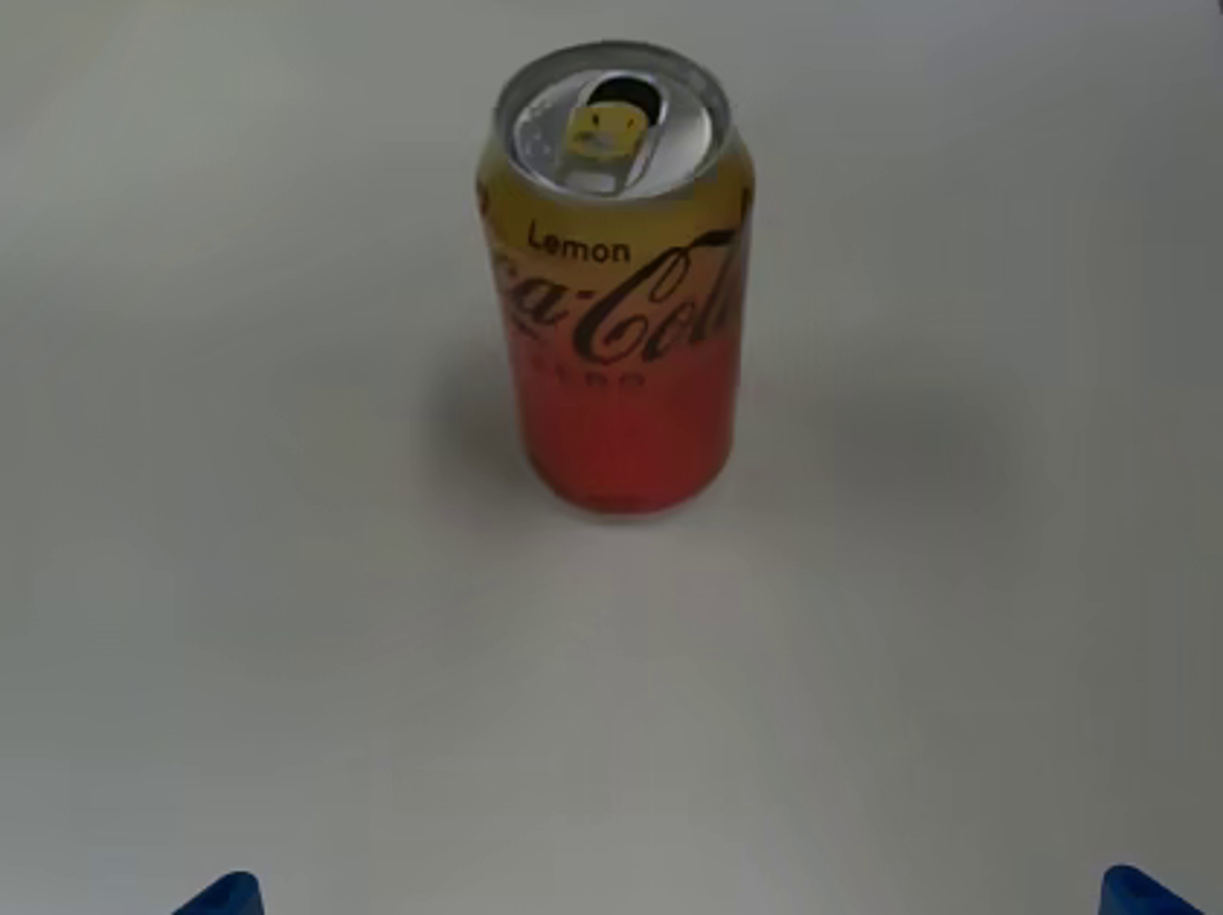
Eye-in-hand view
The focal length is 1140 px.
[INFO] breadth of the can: 6.0 cm
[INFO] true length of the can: 12.6 cm
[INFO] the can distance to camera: 24.5 cm
